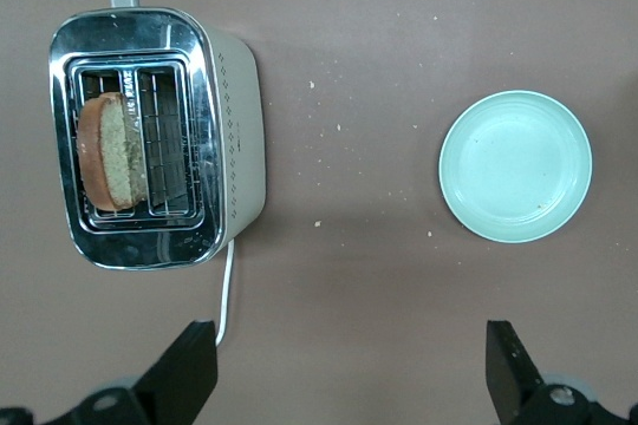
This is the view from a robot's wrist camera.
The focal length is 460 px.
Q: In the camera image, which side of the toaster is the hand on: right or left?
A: right
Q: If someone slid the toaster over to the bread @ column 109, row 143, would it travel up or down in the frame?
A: down
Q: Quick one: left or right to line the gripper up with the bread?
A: left
